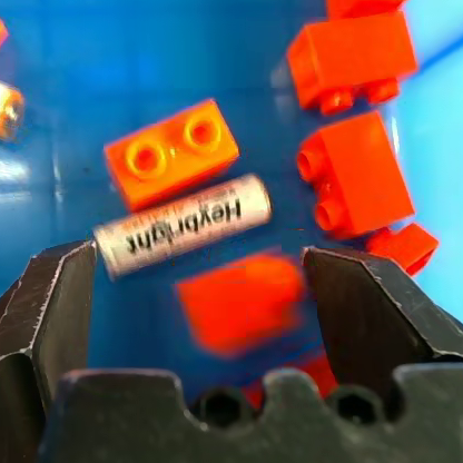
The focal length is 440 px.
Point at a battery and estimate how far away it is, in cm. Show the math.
Location: (181, 225)
Opposite edges: (101, 254), (269, 195)
Apparent size = √((269 − 101)² + (254 − 195)²) = 178 px
Physical size ≈ 4.7 cm
Depth = focal length × physical size / apparent size = 440 × 4.7 / 178 = 11.6 cm
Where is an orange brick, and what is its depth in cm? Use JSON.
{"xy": [171, 153], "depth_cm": 11.0}
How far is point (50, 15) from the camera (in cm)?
12.8
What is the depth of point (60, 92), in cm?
12.6
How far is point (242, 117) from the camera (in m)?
0.131
